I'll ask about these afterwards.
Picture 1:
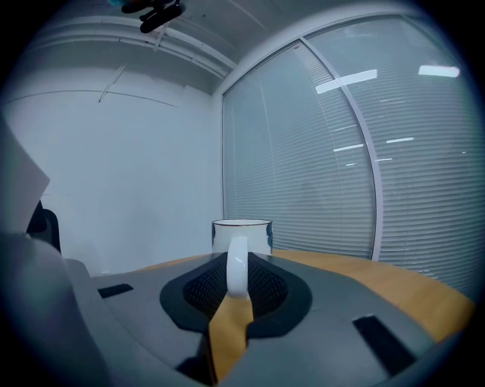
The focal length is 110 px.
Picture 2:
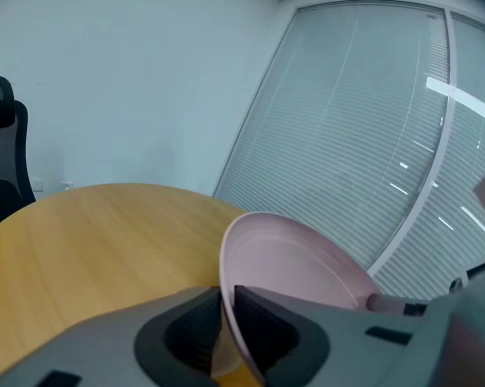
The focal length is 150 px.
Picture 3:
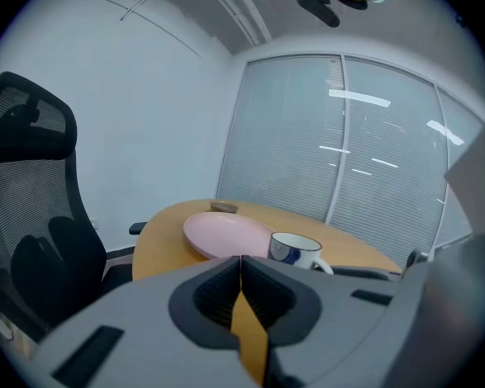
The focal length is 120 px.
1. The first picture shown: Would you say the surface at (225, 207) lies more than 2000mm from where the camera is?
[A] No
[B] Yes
[A]
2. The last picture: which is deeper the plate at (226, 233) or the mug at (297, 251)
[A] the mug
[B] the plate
[B]
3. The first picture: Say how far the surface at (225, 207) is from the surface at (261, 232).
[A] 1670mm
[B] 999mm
[B]
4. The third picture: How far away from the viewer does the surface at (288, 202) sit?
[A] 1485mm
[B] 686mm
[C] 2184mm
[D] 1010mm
[D]
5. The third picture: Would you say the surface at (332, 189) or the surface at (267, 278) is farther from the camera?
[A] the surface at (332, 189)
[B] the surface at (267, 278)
[A]
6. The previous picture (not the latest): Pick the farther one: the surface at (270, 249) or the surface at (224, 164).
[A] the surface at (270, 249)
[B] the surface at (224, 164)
[B]
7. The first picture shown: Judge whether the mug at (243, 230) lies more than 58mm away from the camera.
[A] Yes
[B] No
[A]
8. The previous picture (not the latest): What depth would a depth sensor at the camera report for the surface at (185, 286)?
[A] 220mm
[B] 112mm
[A]
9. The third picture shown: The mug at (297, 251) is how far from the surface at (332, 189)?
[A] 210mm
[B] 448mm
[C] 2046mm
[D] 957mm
[D]
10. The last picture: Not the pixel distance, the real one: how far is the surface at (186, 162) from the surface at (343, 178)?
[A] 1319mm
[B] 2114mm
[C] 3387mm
[A]
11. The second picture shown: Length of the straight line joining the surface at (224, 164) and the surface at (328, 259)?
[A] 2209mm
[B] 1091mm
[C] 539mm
[B]
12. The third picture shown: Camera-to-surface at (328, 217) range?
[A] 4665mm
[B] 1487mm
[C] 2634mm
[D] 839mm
[D]
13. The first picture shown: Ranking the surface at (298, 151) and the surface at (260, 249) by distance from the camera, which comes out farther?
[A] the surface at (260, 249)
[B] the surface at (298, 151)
[B]
